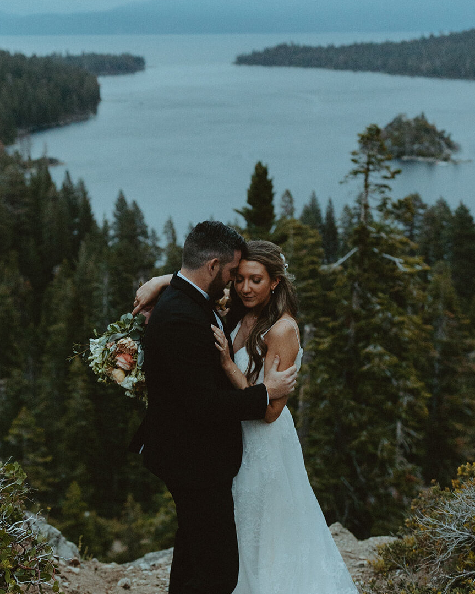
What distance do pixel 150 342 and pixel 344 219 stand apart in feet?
196

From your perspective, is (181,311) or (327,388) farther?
(327,388)

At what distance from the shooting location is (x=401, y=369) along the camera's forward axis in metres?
18.7

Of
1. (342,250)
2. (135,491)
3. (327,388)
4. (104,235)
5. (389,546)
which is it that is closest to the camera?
(389,546)

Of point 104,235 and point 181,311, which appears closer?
point 181,311

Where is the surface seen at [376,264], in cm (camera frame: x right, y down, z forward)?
(378, -89, 1855)

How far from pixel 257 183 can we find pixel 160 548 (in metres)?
13.3

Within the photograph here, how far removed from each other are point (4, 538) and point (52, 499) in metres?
35.0

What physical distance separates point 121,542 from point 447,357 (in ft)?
59.0

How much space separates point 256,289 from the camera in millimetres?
4334

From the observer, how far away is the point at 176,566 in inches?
175

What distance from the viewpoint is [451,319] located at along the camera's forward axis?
120ft

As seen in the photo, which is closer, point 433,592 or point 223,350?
point 223,350

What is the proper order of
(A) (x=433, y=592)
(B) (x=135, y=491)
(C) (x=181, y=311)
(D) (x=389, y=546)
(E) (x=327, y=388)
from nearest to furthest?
1. (C) (x=181, y=311)
2. (A) (x=433, y=592)
3. (D) (x=389, y=546)
4. (E) (x=327, y=388)
5. (B) (x=135, y=491)

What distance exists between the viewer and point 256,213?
2194 centimetres

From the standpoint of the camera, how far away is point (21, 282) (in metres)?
60.8

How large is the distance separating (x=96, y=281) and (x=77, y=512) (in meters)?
25.9

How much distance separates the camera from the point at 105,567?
6615 mm

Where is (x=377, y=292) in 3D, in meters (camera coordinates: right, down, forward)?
(3.83, -0.14, 18.59)

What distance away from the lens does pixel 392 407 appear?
19.1 metres

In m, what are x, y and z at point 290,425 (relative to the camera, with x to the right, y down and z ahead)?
(0.36, 0.87, 4.63)

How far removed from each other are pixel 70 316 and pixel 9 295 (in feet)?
42.5

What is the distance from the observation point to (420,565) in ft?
17.6
